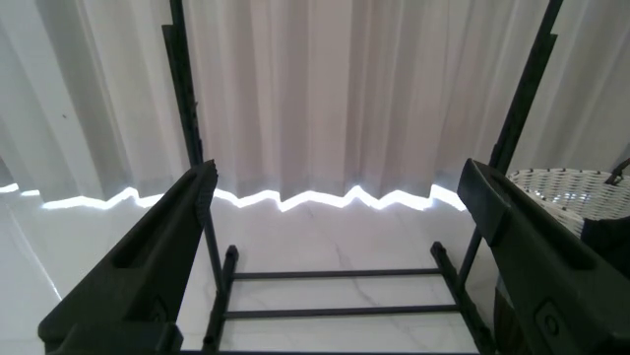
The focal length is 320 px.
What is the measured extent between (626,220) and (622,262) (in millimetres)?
75

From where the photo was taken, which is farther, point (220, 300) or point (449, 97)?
point (449, 97)

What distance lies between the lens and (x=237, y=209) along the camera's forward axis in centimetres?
131.6

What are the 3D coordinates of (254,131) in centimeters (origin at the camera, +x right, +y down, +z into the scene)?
(-22.4, -19.9, 125.7)

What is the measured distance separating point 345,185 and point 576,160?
1002 millimetres

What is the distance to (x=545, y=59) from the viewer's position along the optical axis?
2.055 feet

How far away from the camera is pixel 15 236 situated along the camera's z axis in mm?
1136

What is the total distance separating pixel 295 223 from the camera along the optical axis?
49.51 inches

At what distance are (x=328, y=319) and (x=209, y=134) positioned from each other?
0.798m

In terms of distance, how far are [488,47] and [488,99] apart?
0.600ft

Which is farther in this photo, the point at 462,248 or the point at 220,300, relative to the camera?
the point at 462,248

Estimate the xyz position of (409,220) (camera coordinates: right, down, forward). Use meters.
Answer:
(0.394, 0.154, 1.295)

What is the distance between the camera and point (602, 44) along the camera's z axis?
1.108 m

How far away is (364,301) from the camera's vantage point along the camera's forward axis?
0.960m

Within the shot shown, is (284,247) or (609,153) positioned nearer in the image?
(284,247)

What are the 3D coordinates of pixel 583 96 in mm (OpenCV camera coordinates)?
(1028, -328, 1198)

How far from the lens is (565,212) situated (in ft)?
1.902

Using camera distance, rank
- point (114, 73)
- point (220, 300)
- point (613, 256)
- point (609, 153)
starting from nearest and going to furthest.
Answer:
1. point (613, 256)
2. point (220, 300)
3. point (114, 73)
4. point (609, 153)

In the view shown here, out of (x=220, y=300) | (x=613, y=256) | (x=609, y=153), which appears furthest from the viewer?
(x=609, y=153)

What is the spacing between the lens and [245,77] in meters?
1.142

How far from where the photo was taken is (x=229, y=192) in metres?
1.384

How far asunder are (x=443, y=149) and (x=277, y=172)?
67.3 cm

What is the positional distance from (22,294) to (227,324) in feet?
2.043
